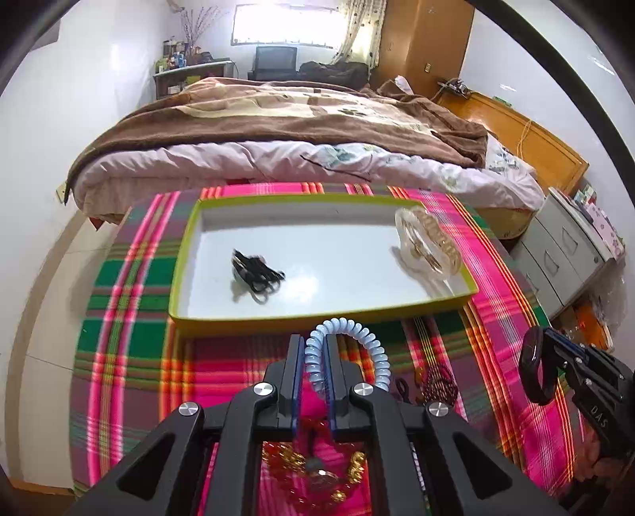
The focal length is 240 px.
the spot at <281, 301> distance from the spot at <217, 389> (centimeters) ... 9.3
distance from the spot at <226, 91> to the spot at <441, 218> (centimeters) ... 108.4
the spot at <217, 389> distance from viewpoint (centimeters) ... 15.7
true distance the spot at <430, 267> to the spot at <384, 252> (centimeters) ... 5.5
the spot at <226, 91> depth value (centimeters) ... 82.5
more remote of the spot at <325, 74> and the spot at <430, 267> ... spot at <325, 74>
